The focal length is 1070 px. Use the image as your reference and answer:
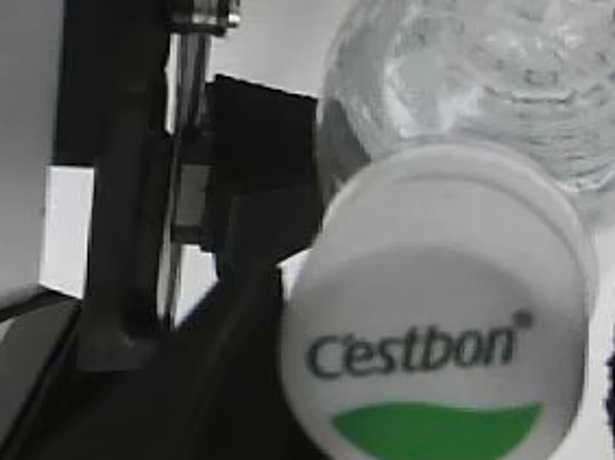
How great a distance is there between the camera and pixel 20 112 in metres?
0.12

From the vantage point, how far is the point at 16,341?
2.627 feet

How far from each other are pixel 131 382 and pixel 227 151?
0.403ft

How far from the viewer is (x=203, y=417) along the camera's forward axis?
0.09 metres

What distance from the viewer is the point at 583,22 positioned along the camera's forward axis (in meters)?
0.16

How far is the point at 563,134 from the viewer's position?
160 millimetres

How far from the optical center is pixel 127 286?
0.721 feet

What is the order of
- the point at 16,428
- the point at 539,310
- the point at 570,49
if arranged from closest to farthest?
1. the point at 539,310
2. the point at 570,49
3. the point at 16,428

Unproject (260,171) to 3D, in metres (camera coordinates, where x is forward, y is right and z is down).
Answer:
(0.211, -0.009, -0.011)

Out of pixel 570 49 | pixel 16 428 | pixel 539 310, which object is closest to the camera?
pixel 539 310

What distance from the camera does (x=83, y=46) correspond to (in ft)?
0.55

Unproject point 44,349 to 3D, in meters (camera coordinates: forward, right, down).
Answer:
(0.765, -0.172, 0.078)

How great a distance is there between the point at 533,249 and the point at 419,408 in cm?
2.0

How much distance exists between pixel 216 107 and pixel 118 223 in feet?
0.11

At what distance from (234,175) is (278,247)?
16 mm

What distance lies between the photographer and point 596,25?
0.528ft

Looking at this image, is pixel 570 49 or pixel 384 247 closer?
pixel 384 247

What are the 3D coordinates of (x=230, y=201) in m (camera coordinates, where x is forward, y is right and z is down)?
(0.206, -0.014, -0.005)

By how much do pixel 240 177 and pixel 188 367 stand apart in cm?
11.3

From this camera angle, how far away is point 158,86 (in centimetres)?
19.4

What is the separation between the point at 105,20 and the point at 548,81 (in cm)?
6.8

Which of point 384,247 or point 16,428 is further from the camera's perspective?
point 16,428
